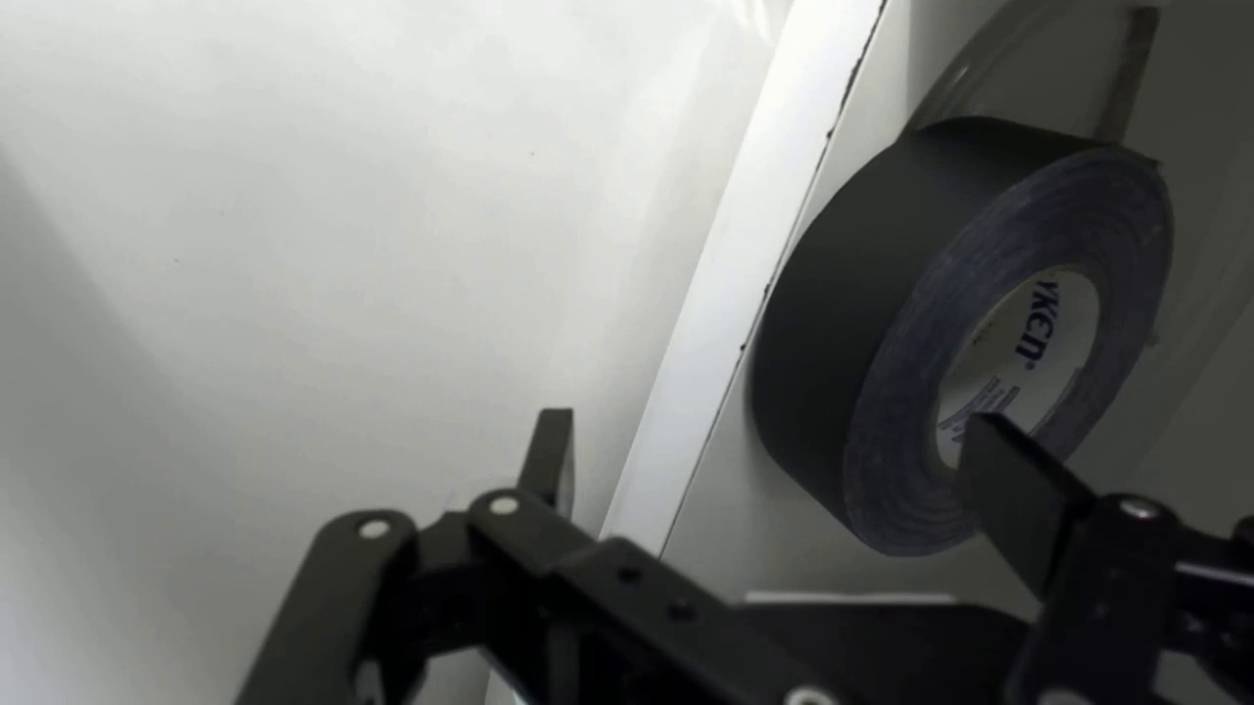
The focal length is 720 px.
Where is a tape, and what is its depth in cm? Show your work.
Position in the image: (964, 302)
Edges: (817, 498), (1094, 143)
Apparent size = sqrt((1094 - 817)**2 + (498 - 143)**2) = 450 px
Actual size ~ 13.5 cm
Distance = focal length * actual size / apparent size = 720 * 13.5 / 450 = 21.6 cm
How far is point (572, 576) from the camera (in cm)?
9.0
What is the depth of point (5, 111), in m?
0.174
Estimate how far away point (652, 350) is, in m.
0.300
